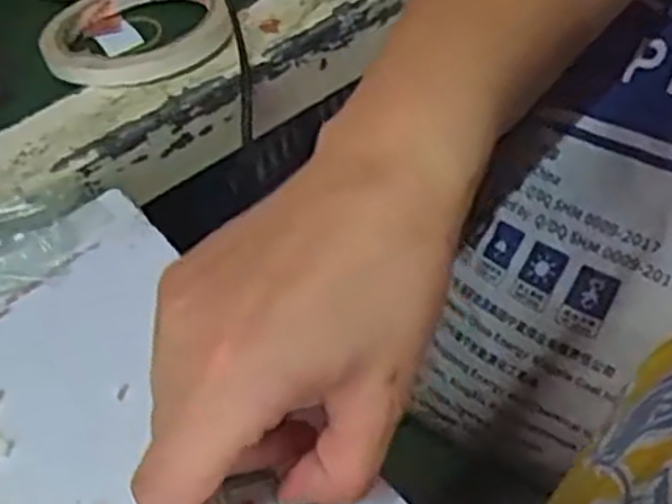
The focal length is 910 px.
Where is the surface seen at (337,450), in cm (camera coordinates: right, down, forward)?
(0.0, 6.0, 27.9)

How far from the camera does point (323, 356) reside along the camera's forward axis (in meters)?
0.252

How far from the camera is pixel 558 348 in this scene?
0.872 meters

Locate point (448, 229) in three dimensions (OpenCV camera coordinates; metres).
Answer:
(0.033, -0.007, 0.270)

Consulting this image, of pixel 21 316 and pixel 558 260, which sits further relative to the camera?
pixel 558 260

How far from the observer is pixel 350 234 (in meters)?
0.261

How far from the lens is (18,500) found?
329 mm

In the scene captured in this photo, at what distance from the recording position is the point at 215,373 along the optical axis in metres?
0.245

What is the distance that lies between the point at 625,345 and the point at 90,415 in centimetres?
60.8

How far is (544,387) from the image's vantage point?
882mm

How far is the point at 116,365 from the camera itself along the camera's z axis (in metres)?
0.361

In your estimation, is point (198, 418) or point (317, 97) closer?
point (198, 418)

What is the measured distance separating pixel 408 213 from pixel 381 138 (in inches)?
1.13

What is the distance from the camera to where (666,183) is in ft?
2.756

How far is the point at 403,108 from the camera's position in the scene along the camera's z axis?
0.288 metres

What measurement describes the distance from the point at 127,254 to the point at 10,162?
0.076 m

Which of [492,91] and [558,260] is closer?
[492,91]

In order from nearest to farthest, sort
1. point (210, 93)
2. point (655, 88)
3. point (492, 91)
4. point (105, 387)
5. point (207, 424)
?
point (207, 424) → point (492, 91) → point (105, 387) → point (210, 93) → point (655, 88)

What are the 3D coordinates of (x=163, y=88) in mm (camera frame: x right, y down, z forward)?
(-83, -79, 440)

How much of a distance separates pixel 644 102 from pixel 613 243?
133 mm

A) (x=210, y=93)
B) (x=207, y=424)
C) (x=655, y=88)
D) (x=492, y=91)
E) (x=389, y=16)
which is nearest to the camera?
(x=207, y=424)

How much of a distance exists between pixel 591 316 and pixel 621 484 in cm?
48.0

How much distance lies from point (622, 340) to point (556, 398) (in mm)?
86
